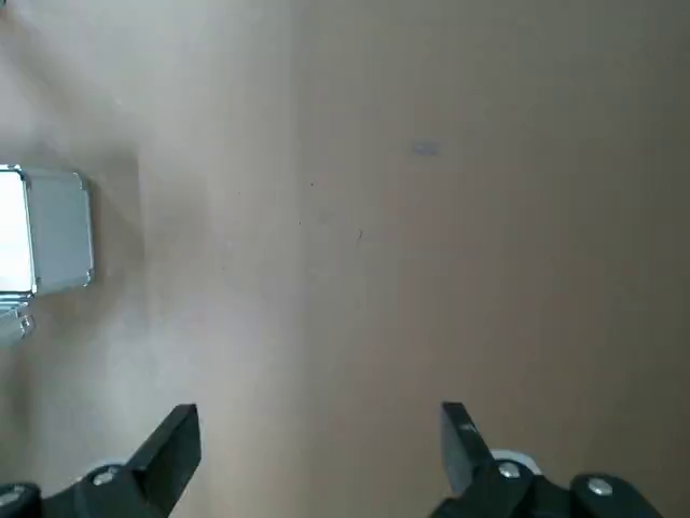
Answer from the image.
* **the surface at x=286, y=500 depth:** 64.2 centimeters
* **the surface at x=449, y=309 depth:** 59.4 centimeters
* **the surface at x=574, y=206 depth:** 56.8 centimeters
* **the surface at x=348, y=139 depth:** 57.5 centimeters
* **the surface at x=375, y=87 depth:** 56.6 centimeters
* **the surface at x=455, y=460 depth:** 12.0 centimeters
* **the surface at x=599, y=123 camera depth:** 55.4 centimeters
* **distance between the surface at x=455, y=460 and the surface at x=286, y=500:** 62.1 centimeters
